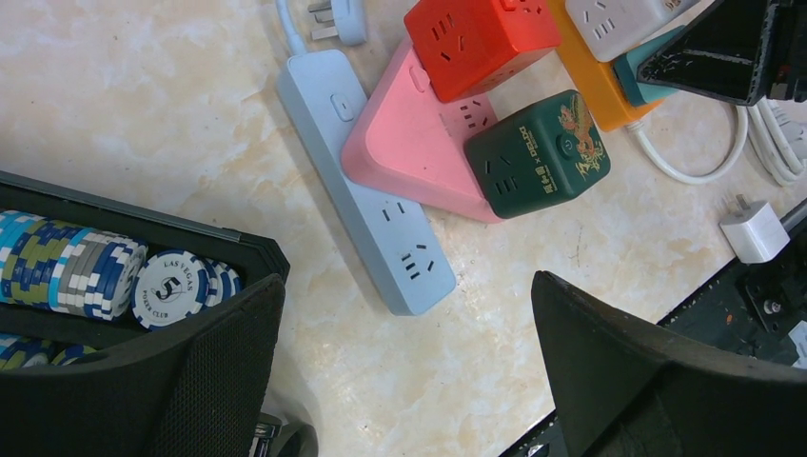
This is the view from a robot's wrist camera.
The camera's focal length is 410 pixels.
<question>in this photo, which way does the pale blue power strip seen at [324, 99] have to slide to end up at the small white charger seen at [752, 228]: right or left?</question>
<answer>Right</answer>
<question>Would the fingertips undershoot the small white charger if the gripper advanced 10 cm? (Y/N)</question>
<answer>Y</answer>
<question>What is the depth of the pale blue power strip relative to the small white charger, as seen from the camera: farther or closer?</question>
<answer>Closer</answer>
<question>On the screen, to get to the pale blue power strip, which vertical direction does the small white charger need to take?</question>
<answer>Up</answer>
